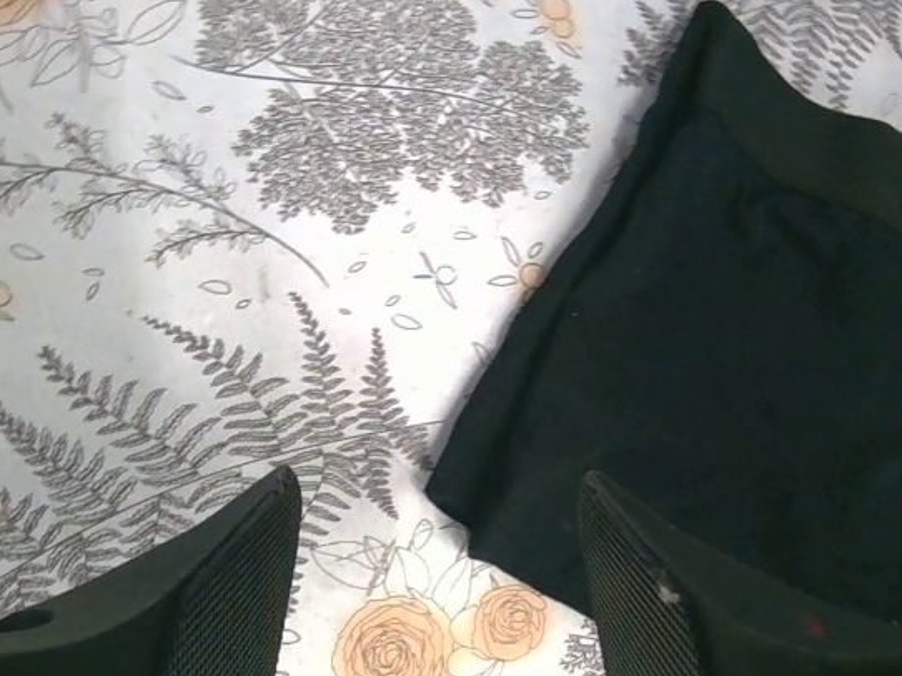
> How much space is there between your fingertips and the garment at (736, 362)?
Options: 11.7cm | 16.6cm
16.6cm
